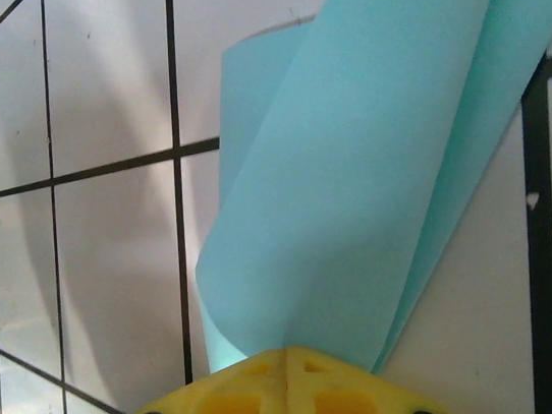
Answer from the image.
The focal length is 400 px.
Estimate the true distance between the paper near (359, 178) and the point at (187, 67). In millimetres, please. Around 77 millimetres.
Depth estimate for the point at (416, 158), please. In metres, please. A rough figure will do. Around 0.07 metres.
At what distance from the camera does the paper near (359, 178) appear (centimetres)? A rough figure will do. Around 8 centimetres.
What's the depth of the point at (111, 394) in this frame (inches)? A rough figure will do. Around 6 inches.
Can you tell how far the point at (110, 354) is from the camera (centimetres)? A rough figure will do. Around 16 centimetres.
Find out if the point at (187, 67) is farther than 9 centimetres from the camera Yes.
